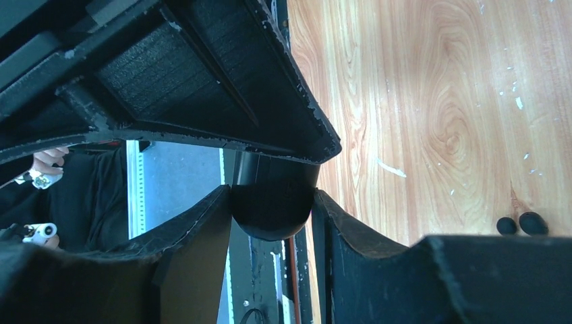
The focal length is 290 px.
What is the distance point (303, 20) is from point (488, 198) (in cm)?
27.2

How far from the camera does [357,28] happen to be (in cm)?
29.8

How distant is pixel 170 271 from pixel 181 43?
0.207 ft

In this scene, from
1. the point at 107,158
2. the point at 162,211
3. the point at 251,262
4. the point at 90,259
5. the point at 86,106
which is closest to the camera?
the point at 90,259

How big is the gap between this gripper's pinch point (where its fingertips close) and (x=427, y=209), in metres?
0.163

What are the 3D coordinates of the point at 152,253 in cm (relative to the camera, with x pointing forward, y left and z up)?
(7.0, 3.2, -2.3)

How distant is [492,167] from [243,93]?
0.208 meters

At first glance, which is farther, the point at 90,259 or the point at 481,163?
the point at 481,163

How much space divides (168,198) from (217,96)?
0.553 meters

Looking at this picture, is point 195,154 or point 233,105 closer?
point 233,105

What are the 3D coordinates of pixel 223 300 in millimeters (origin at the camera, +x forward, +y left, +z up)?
(451, 93, -220)

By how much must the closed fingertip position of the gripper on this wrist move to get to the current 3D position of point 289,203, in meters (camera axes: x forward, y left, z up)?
(-0.020, -0.009, -0.001)

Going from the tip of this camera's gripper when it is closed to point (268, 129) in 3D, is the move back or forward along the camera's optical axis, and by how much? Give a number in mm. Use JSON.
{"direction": "back", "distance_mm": 42}

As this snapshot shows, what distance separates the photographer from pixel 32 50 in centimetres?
7.5

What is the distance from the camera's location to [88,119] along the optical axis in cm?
8.7

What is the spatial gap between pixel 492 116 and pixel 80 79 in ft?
0.831

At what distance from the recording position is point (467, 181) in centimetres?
22.6

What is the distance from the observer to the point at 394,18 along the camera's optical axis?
27.0cm

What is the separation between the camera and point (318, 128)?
0.364ft

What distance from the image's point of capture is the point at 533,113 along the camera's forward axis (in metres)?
0.199

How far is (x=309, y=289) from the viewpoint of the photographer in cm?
33.8

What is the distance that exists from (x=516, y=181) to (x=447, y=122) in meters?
0.064

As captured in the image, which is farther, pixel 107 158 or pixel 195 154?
pixel 107 158

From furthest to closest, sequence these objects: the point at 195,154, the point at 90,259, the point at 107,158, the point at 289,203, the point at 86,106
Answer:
the point at 107,158 → the point at 195,154 → the point at 289,203 → the point at 86,106 → the point at 90,259

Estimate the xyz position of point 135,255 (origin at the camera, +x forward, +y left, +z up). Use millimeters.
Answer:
(64, 33, -21)

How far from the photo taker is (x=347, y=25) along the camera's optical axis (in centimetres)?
30.6

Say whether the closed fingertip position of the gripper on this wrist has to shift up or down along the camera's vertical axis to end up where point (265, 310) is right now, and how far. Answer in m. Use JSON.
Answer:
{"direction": "down", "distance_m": 0.182}
